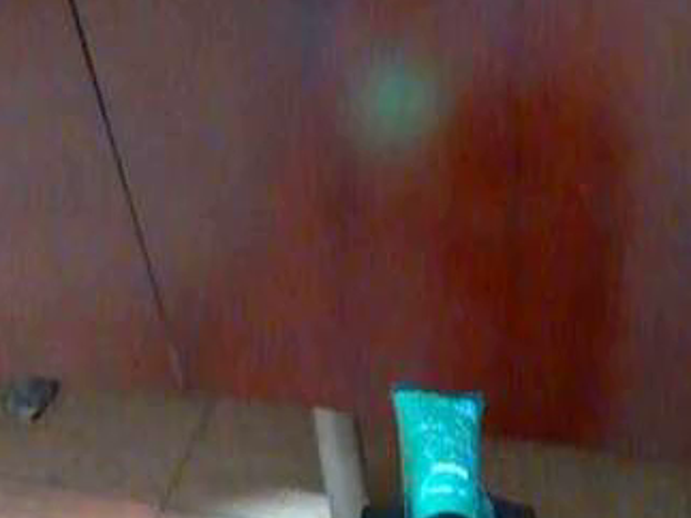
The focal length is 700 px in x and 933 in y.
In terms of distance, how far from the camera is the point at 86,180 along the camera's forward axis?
1.949ft

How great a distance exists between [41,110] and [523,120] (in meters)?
0.376

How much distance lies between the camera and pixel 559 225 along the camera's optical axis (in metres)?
0.476

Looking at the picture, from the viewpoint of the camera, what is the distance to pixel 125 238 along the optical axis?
61.0 cm

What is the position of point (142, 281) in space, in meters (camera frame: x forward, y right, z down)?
(0.627, -0.176, 0.016)

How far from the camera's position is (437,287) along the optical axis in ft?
1.744

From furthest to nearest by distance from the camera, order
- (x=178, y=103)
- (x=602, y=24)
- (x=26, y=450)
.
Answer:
(x=26, y=450), (x=178, y=103), (x=602, y=24)

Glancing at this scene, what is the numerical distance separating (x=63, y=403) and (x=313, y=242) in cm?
60.5

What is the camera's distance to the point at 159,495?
0.872m

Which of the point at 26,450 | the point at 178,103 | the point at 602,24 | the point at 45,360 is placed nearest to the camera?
the point at 602,24

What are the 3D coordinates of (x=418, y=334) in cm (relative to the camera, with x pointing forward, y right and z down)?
(55.7, 5.9, 4.6)

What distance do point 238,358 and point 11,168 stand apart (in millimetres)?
222

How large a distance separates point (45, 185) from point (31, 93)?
64 millimetres

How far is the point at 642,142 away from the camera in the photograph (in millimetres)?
433

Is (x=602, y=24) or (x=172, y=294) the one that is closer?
(x=602, y=24)

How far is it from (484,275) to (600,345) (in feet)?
0.314

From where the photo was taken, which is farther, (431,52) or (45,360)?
(45,360)

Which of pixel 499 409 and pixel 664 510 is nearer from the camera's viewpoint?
pixel 499 409

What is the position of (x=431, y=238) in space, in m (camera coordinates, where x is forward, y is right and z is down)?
(0.515, 0.064, -0.011)

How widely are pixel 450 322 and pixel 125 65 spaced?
0.927ft

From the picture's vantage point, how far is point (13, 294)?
68.7 cm

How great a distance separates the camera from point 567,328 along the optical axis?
50.8 cm

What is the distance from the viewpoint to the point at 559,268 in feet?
1.608
